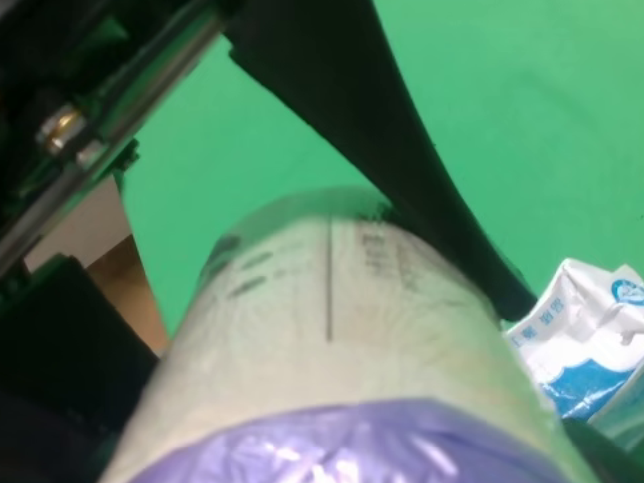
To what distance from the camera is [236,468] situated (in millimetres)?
77

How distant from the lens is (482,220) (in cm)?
36.5

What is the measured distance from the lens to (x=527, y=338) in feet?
0.83

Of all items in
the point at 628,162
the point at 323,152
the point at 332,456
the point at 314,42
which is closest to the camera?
the point at 332,456

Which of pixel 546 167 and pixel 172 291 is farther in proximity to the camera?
pixel 172 291

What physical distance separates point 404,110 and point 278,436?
2.27 inches

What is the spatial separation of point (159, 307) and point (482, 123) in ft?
0.67

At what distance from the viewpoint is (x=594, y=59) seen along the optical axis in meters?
0.35

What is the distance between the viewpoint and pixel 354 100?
4.59 inches

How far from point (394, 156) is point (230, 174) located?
34.0cm

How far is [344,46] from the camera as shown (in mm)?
113

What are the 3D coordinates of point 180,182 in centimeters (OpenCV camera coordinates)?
(-8.2, -3.4, 47.1)

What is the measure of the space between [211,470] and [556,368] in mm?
191

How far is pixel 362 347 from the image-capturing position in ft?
0.30

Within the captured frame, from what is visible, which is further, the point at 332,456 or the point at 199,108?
the point at 199,108

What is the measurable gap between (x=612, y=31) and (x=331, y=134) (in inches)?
10.90

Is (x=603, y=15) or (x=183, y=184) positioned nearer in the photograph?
(x=603, y=15)

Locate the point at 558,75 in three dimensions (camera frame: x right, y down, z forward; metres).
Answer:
(0.104, -0.073, 0.362)

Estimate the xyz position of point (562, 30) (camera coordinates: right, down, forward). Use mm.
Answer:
(107, -94, 366)

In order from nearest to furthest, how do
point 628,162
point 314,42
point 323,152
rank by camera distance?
point 314,42, point 628,162, point 323,152

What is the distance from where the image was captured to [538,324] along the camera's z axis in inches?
9.96

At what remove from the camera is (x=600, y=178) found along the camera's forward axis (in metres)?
0.34

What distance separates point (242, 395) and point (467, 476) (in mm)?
25
